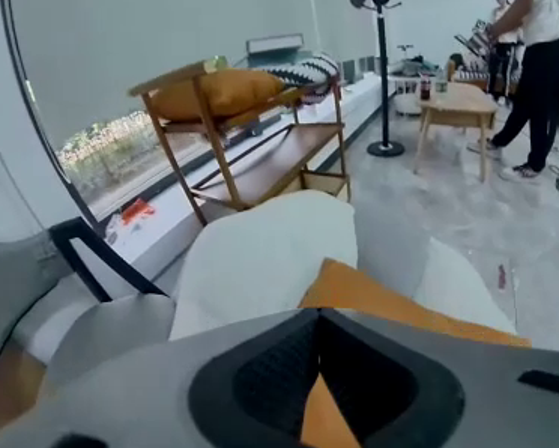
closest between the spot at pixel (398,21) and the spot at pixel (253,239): The spot at pixel (253,239).
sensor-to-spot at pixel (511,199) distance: 865mm.
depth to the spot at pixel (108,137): 752mm.
